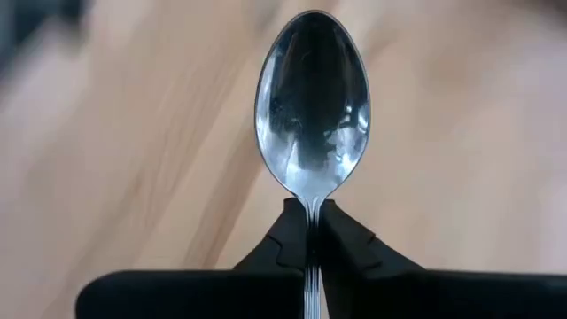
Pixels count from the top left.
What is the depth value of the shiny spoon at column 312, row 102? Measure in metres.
The depth is 0.103 m.

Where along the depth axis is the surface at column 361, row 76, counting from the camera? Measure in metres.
The camera is 0.108 m from the surface at column 361, row 76.

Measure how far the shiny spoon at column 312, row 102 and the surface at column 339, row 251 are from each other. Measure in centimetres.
Approximately 5.4 cm.

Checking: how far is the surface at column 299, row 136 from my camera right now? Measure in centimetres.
Approximately 10.2 cm.

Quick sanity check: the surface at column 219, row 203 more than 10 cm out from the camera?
yes

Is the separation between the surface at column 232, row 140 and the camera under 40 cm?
yes

